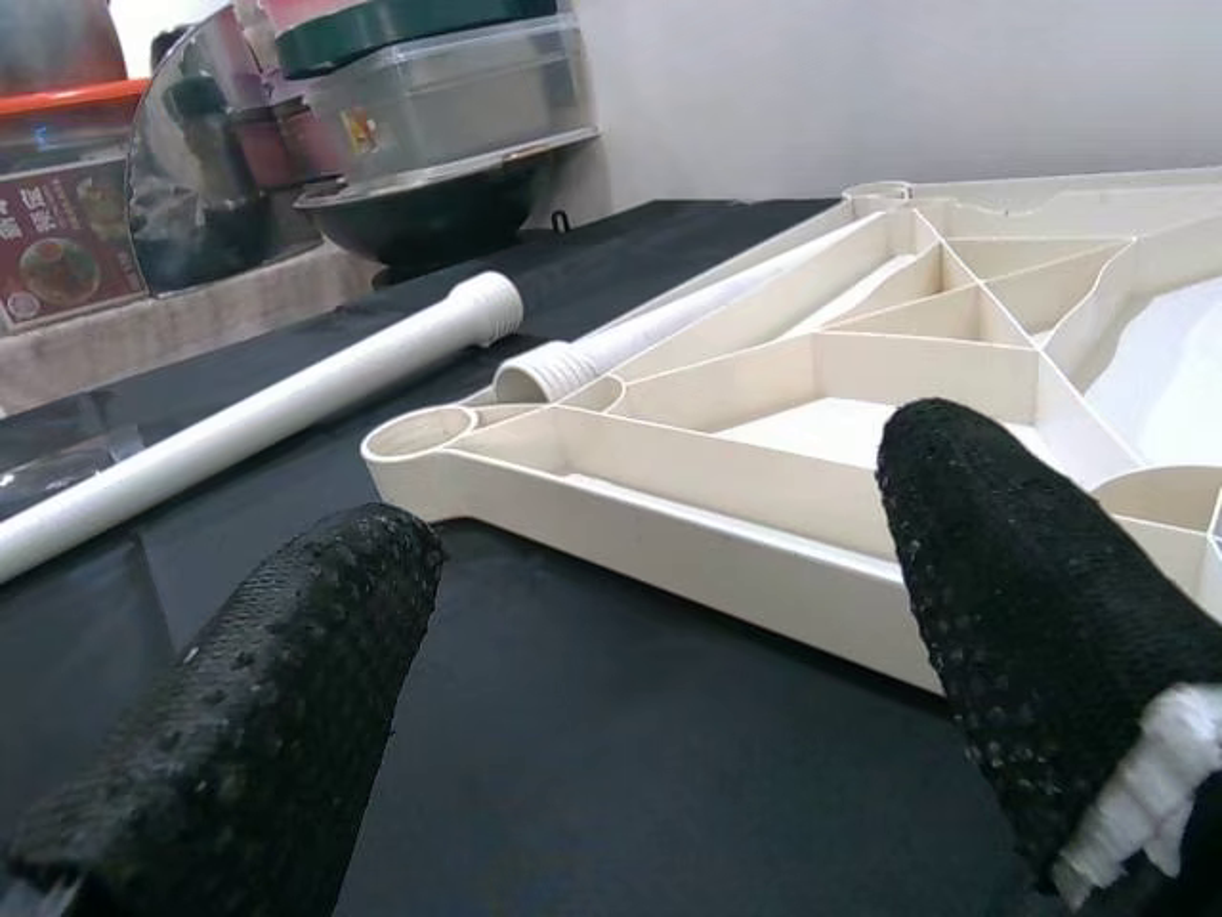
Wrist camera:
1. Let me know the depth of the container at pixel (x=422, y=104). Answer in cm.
Roughly 88.8 cm
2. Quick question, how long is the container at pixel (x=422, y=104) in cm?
Roughly 35.2 cm
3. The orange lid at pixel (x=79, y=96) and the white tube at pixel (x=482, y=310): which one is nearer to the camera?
The white tube
